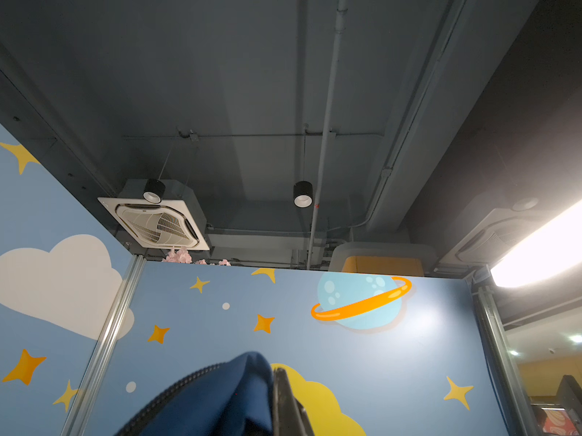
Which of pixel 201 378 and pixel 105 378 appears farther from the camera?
pixel 105 378

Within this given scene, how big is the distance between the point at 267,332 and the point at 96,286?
47.3 cm

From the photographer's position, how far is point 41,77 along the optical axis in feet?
6.465

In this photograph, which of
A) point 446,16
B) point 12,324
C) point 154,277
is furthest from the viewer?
point 446,16

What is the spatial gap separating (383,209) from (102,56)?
2833 mm

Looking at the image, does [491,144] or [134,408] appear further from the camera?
[491,144]

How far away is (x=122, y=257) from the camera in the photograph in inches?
27.09

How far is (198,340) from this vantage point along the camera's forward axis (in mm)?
629

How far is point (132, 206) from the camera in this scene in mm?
2472

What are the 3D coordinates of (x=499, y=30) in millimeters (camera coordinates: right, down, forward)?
(1050, -888, 1465)

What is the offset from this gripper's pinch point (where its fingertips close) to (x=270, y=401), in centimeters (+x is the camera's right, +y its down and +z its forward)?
(0.4, -0.6, -1.8)

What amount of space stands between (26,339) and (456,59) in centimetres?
213.8

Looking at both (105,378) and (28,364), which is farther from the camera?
(105,378)

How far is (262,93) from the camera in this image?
220.1 cm

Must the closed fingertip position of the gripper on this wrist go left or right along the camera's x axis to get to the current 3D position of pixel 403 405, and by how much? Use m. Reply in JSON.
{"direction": "right", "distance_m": 0.272}

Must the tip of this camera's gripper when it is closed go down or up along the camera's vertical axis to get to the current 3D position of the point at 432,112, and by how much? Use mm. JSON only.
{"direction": "up", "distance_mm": 714}

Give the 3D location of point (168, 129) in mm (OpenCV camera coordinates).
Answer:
(-1291, -849, 2527)

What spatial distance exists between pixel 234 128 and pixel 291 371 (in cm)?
231.7

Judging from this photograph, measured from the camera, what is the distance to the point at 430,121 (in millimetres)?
1897

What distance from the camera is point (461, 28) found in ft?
4.849

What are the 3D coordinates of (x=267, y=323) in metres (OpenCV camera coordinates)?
(-0.067, 0.279, 0.658)

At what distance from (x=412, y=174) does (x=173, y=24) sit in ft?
7.127

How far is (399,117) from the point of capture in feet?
7.210

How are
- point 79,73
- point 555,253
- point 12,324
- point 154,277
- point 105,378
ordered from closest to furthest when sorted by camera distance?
1. point 12,324
2. point 555,253
3. point 105,378
4. point 154,277
5. point 79,73

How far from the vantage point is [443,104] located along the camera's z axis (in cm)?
179.5

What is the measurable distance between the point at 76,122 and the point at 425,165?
3.220 m

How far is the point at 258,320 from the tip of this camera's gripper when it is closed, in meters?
0.618
